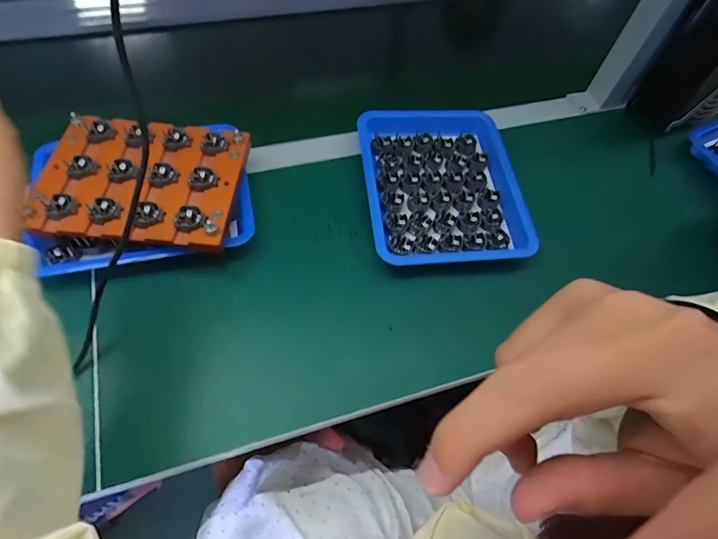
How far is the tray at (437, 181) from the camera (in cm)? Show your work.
Edges: (358, 119), (537, 250)
Physical size ~ 25.9 cm
Size in pixels = sqrt((537 - 358)**2 + (250 - 119)**2) = 222 px
Focal length ~ 430 px
Distance = focal length * physical size / size in pixels = 430 * 25.9 / 222 = 50.2 cm
